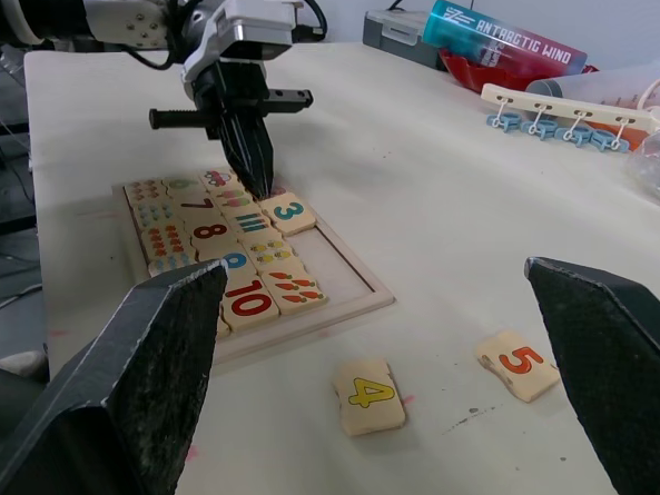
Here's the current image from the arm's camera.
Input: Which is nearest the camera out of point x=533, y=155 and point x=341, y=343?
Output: Point x=341, y=343.
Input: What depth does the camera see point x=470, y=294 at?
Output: 0.257 m.
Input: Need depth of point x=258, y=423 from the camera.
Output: 0.182 m.
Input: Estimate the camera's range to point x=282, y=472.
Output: 0.166 m.
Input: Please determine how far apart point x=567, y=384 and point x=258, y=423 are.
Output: 0.131 m.
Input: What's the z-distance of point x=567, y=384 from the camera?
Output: 0.087 m.
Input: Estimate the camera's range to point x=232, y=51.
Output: 0.297 m.
